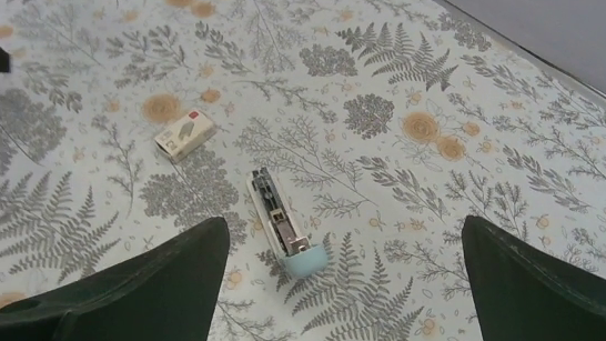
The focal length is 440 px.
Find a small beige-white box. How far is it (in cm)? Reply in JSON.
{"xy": [191, 131], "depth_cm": 44.4}
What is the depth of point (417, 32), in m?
0.561
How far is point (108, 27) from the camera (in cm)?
53.3
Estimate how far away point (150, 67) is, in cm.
50.5
